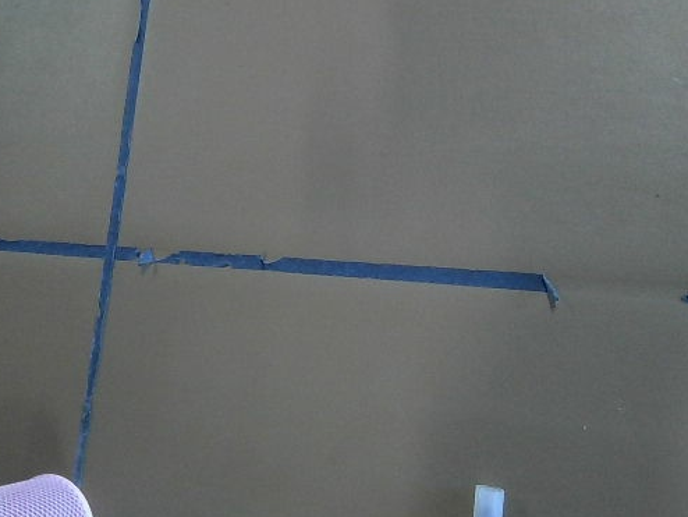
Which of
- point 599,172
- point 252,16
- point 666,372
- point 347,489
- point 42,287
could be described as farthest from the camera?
point 42,287

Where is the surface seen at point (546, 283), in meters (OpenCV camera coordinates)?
(0.115, 0.014, 0.362)

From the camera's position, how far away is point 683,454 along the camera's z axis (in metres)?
0.328

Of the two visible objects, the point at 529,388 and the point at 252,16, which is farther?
the point at 252,16

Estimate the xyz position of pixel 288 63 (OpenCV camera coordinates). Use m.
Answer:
(-0.038, -0.134, 0.442)

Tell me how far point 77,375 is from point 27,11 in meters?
0.305

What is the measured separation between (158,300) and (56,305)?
9.1 centimetres

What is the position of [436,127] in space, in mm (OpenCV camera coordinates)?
(58, -81, 398)

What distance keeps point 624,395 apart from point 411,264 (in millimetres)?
139

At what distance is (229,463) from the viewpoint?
41.9 centimetres

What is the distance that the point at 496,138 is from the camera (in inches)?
15.11

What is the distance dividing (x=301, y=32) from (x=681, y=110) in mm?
245

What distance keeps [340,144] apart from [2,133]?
0.299 metres

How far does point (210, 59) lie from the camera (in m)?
0.465

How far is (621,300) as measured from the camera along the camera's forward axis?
0.348 metres

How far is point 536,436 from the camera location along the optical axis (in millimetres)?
355

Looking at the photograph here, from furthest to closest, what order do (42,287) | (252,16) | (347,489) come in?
(42,287)
(252,16)
(347,489)

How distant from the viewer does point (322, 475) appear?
396mm

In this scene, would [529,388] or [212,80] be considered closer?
[529,388]

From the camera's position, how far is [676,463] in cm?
32.9

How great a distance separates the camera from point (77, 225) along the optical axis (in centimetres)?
49.0

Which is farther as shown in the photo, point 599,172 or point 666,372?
point 599,172

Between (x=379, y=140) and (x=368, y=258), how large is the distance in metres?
0.076
